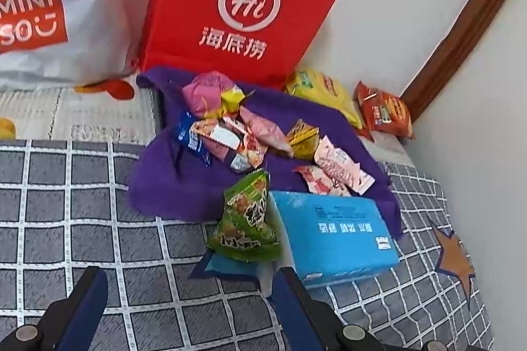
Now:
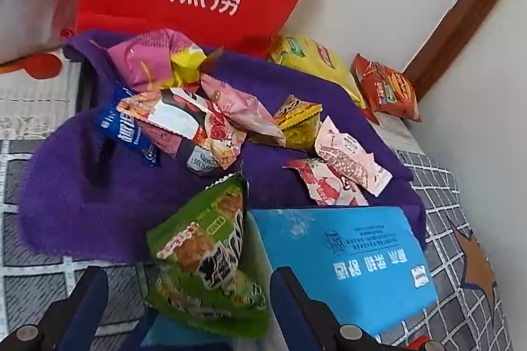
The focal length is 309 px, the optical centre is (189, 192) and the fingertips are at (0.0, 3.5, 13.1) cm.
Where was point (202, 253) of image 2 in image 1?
[247, 205]
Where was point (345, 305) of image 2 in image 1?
[325, 249]
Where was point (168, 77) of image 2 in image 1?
[218, 107]
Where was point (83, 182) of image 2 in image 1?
[174, 171]
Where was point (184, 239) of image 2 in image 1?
[239, 197]
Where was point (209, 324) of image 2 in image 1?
[246, 255]
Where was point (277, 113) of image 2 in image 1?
[289, 133]
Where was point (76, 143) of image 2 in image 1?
[166, 147]
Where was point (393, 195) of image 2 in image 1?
[374, 194]
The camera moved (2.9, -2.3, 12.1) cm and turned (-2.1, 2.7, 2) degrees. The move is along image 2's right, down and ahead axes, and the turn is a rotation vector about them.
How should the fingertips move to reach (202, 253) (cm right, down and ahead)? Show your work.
Match in image 1: (247, 205)
Lens distortion: small
With the camera's turn undone = (247, 205) rotated by (2.1, -2.7, -2) degrees = (232, 192)
Shift in y = 192 - 253 = -61 px
Pixels from centre = 192 - 192 = 0 px
Depth = (focal length × move down - pixels from centre × move ahead) / shift = (309 × (-2.3) - 0 × 12.1) / (-61) = (-710.7 - 0) / (-61) = -710.7 / (-61) = 11.7 cm
Right of the camera = (x - centre x) × depth / focal length = (202 - 189) × 11.7 / 309 = 0.5 cm
Down from the camera = (y - centre y) × depth / focal length = (253 - 192) × 11.7 / 309 = 2.3 cm
From the fingertips = (right, down, depth) - fingertips = (0.5, 2.3, 11.7) - (0.0, 3.5, 13.1) = (0.5, -1.2, -1.4) cm
Is that point where the fingertips would close? maybe
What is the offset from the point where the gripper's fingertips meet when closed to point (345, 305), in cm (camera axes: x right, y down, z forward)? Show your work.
Match in image 1: (325, 249)
Lens distortion: too large to triangulate
Depth by eye ≈ 13.8 cm
Right of the camera ≈ 8.1 cm
Down from the camera ≈ 5.8 cm
From the fingertips = (right, down, depth) - fingertips = (8.1, 5.8, 13.8) - (0.0, 3.5, 13.1) = (8.1, 2.3, 0.7) cm
Is that point where the fingertips would close? no
